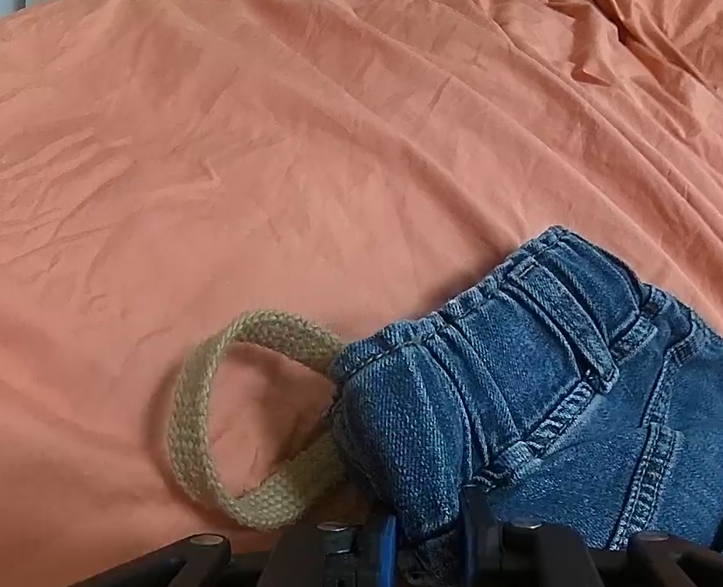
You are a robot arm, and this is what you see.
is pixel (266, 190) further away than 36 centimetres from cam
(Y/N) N.
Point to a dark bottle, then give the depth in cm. Can't see any dark bottle.
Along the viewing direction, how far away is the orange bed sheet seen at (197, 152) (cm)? 22.3
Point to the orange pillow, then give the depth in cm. Not found.
